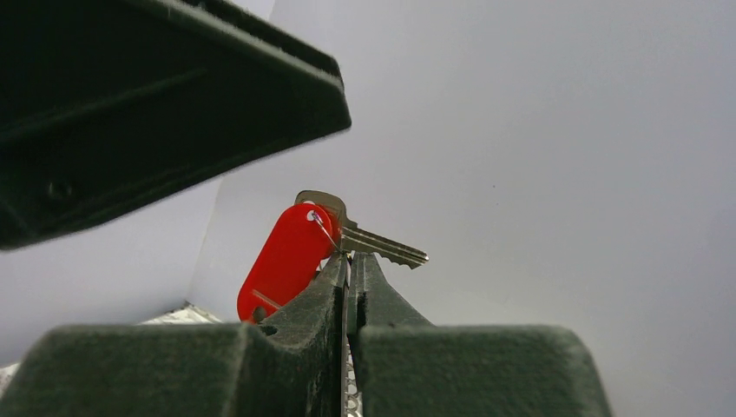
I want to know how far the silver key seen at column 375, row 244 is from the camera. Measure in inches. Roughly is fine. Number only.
5
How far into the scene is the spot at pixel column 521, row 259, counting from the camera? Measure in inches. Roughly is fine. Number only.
25
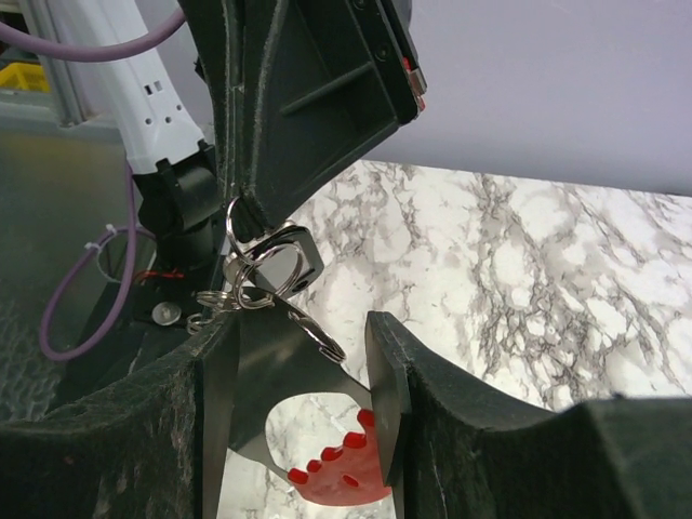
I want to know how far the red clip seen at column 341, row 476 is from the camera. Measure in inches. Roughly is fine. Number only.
6
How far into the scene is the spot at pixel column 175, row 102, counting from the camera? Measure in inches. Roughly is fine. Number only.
17
